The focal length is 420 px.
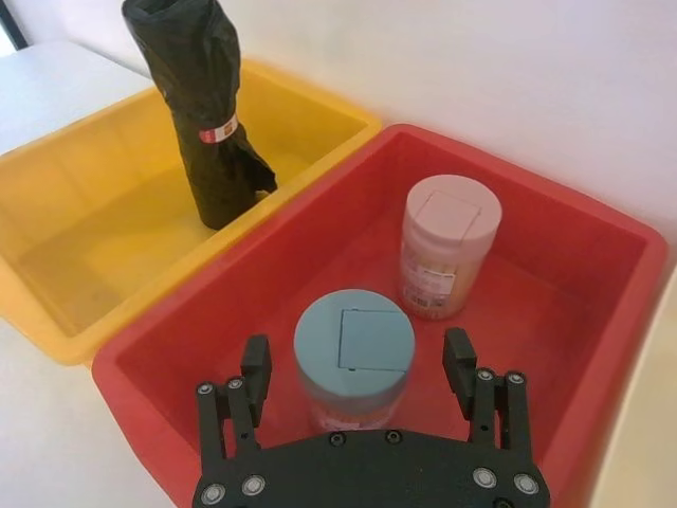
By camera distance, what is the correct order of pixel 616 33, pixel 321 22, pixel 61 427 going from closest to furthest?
1. pixel 616 33
2. pixel 61 427
3. pixel 321 22

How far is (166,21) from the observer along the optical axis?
19.9cm

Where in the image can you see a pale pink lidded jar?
[447, 246]

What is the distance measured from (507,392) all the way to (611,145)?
0.17 m

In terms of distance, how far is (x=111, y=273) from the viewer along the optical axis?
29.6 centimetres

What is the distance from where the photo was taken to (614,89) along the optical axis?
0.22 metres

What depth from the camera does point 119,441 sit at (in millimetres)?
226

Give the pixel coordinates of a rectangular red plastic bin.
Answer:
[592,319]

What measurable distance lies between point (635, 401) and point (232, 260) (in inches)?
9.26

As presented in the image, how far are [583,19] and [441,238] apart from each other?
0.429 feet

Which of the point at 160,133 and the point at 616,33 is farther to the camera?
the point at 160,133

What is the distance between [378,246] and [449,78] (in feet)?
0.40

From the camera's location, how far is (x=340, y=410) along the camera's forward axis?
6.50 inches

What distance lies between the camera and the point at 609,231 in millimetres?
230

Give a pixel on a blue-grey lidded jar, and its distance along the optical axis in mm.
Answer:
[353,356], 163 mm

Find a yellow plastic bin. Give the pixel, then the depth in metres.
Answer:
(95, 211), 0.334 metres

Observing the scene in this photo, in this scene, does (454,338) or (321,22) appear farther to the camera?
(321,22)

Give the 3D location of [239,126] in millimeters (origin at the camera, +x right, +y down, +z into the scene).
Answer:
(-65, -83, 269)

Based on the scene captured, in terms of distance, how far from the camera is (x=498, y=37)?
236mm

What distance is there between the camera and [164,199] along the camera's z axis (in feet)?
1.12

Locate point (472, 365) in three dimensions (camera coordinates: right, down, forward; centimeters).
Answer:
(5.0, 4.2, 15.7)

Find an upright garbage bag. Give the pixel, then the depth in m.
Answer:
(200, 121), 0.243 m
